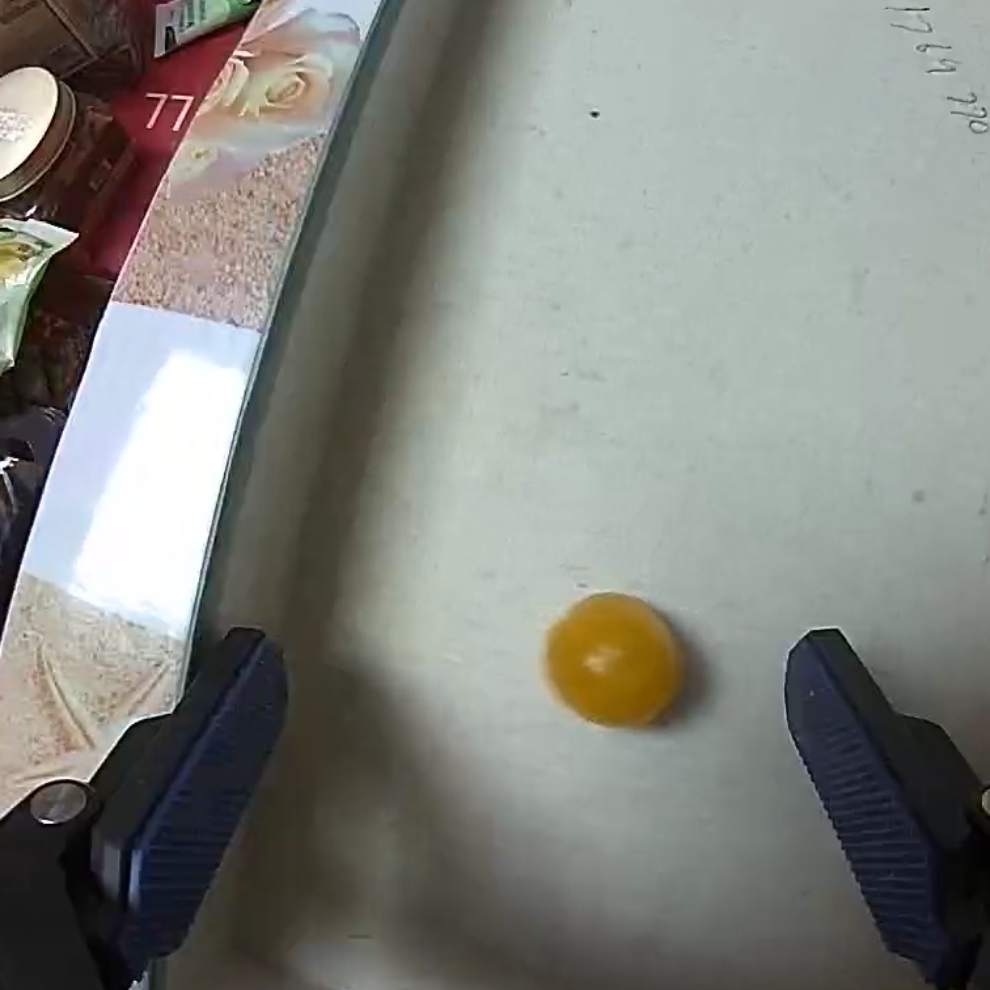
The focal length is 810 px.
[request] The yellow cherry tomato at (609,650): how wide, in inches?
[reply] around 0.8 inches
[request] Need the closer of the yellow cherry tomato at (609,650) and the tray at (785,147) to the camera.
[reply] the yellow cherry tomato
